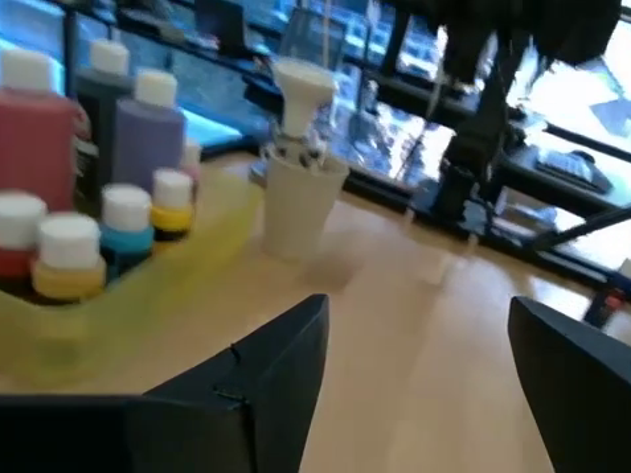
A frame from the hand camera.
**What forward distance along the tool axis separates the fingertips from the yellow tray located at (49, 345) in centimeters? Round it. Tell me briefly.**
Roughly 10 centimetres ahead of the tips.

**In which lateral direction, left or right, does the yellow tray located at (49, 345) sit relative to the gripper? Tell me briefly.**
Should be left.

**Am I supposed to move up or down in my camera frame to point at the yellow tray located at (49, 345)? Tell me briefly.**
In the picture, down.

